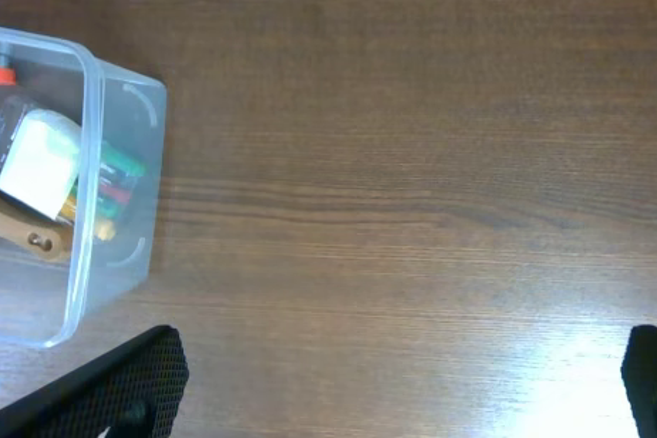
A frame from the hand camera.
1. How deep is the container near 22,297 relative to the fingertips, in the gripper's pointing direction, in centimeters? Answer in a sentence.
To be level with the container near 22,297, the gripper must still advance 23 centimetres.
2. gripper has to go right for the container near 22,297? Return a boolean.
false
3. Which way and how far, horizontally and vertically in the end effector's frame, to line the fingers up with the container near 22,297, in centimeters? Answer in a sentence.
The sideways and vertical offset from the gripper's axis to the container near 22,297 is 32 centimetres to the left and 18 centimetres down.
